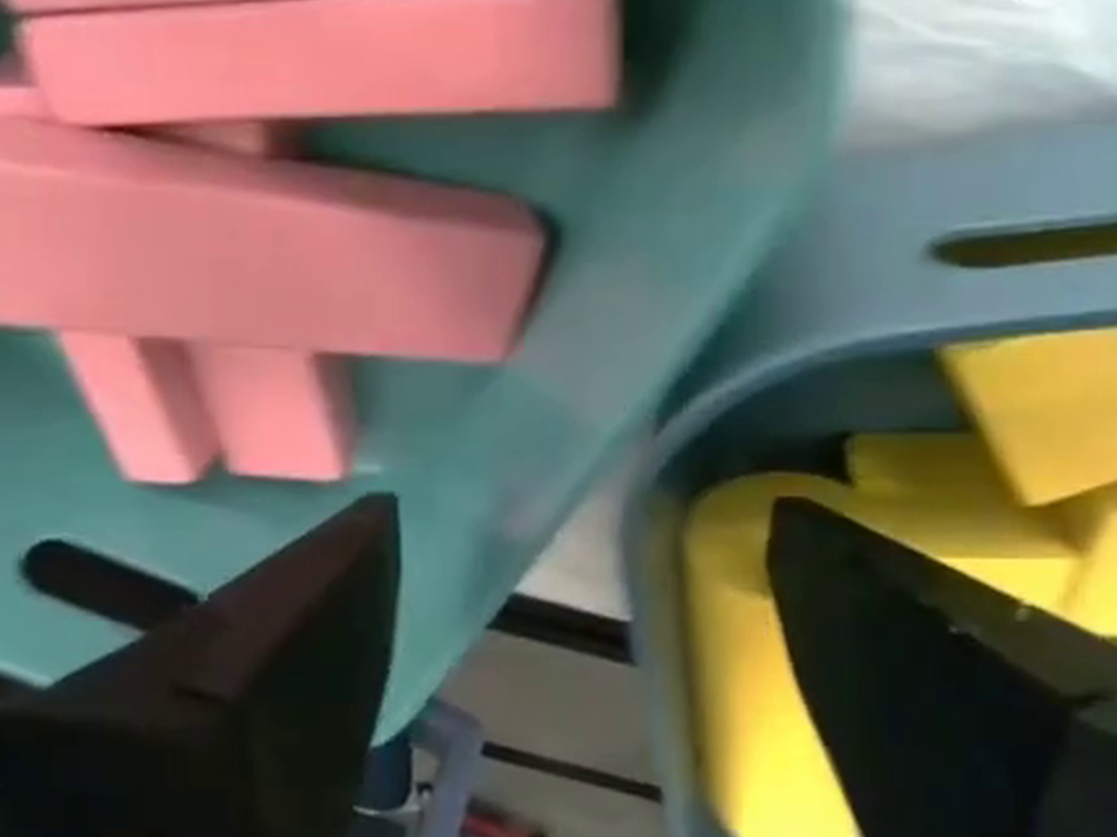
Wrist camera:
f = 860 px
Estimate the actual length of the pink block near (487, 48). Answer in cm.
Probably 7cm.
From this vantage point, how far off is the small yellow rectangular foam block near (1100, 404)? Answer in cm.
The camera is 11cm from the small yellow rectangular foam block near (1100, 404).
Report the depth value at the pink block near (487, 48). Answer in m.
About 0.10m from the camera.
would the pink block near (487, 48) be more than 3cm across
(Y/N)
N
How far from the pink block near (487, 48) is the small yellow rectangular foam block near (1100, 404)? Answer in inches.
roughly 3in
